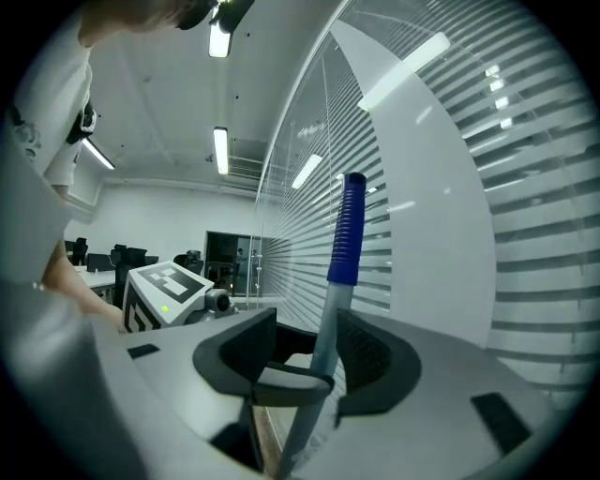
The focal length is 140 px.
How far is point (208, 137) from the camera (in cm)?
239.1
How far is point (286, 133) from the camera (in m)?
0.955
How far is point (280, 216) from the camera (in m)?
0.767
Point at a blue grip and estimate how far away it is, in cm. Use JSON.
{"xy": [351, 216], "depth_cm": 14.1}
